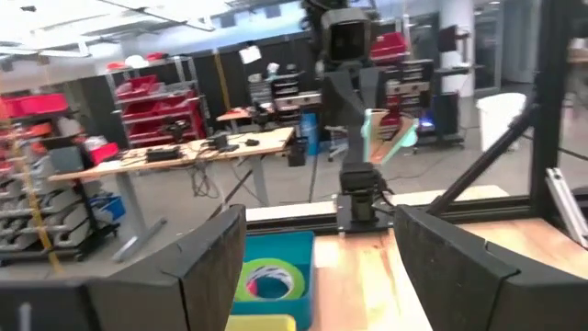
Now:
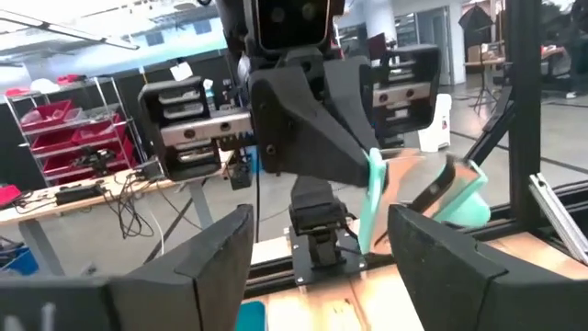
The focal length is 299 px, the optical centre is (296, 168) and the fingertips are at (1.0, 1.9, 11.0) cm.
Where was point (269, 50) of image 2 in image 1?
[334, 60]
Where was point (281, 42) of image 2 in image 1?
[340, 56]
